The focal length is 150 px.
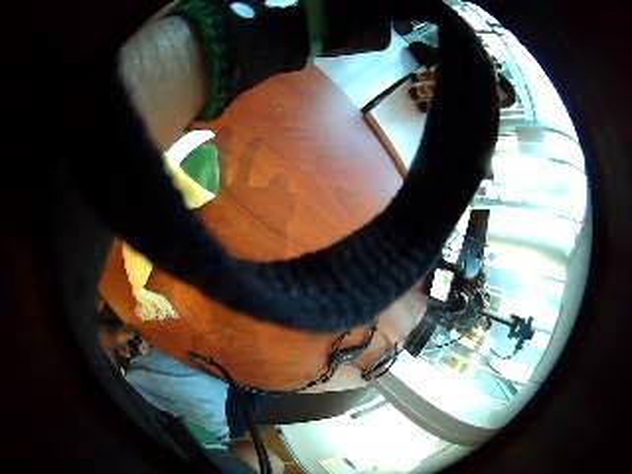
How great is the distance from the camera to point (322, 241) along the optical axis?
24.9cm

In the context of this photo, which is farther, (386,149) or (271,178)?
(386,149)

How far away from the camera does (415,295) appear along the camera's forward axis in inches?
17.44

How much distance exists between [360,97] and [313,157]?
0.665 feet

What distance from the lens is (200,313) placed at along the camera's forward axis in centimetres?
17.6

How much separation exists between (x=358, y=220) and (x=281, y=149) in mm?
182

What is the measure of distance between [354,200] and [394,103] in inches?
11.36

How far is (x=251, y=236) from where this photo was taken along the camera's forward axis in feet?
0.65

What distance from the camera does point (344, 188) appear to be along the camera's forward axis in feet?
0.84

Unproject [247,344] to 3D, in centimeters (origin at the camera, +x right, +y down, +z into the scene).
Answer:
(-13.8, 22.1, 21.6)

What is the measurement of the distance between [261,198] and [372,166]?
0.22 metres

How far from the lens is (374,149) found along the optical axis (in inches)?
11.01

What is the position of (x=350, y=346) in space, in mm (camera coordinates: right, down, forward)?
(80, 319, 329)

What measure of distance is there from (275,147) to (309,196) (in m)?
0.09

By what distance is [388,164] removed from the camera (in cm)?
30.1

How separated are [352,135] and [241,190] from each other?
0.729 feet

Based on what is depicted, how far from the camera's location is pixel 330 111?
0.750 feet

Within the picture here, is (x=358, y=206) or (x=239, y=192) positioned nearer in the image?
(x=239, y=192)

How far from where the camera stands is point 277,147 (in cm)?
19.9

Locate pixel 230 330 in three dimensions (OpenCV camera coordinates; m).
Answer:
(-0.159, 0.180, 0.200)

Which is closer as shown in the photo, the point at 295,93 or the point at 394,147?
the point at 295,93
